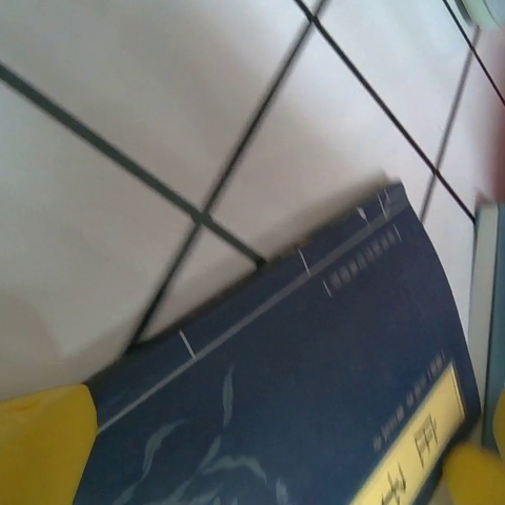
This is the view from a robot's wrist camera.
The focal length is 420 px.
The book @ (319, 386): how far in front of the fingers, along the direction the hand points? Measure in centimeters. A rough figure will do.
The book @ (319, 386) is 4 centimeters ahead.
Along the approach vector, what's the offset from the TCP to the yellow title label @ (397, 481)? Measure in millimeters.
Approximately 36 millimeters.
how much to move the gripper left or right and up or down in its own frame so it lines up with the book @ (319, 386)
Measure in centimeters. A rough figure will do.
Go 1 centimeter right and 3 centimeters down.
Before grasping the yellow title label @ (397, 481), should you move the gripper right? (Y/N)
Y
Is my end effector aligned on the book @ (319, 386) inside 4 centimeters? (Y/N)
Y
